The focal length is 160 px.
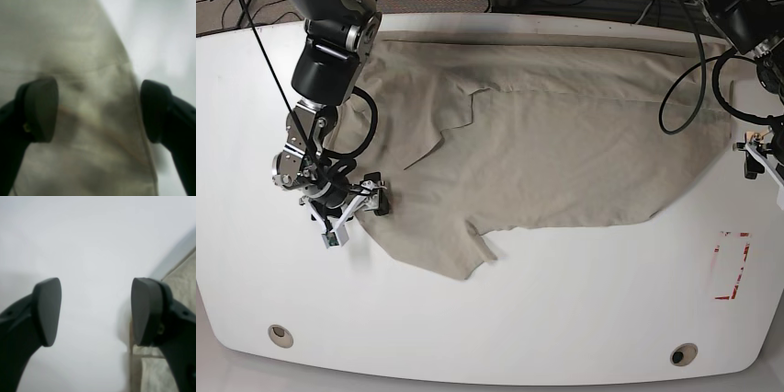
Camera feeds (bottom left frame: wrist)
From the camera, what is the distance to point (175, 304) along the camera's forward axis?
8.1 cm

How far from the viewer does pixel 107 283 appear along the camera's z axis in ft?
0.701

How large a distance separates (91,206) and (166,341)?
20.4cm

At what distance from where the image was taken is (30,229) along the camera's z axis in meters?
0.245

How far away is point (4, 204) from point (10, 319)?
0.264 metres

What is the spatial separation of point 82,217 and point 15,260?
0.123 m

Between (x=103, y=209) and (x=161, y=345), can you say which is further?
(x=103, y=209)

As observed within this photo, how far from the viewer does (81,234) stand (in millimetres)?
224

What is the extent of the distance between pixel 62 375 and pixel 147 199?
0.869ft

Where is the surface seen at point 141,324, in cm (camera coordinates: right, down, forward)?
(2.5, 1.7, 9.0)

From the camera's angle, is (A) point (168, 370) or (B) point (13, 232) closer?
(A) point (168, 370)

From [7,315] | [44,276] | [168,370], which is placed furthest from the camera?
[44,276]

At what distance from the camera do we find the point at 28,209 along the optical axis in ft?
0.806

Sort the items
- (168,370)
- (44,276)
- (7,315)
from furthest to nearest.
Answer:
(44,276)
(168,370)
(7,315)

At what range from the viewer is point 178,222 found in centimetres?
19.2

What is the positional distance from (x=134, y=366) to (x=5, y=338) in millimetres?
178

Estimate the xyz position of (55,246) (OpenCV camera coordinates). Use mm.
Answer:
(-62, -69, 234)

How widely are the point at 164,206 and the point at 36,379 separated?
0.301 meters

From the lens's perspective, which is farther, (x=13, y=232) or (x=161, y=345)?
(x=13, y=232)

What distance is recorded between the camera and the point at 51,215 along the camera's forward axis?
23.6cm

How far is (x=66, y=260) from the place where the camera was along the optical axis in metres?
0.230

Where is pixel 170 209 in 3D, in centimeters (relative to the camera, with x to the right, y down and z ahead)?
(8.8, -10.2, 19.4)

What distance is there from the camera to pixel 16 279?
251mm
